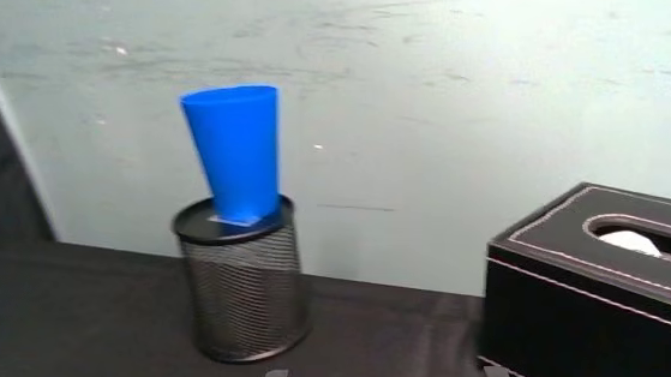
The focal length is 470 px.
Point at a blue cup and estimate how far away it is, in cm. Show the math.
Location: (233, 120)
Edges: (201, 160), (278, 151)
Span in pixels = √((278 - 201)² + (160 - 151)²) = 78 px
Actual span ≈ 4.9 cm
Depth = focal length × actual span / span in pixels = 470 × 4.9 / 78 = 29.5 cm
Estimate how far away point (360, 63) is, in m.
0.592
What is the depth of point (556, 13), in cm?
49.5
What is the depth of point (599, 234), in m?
0.294
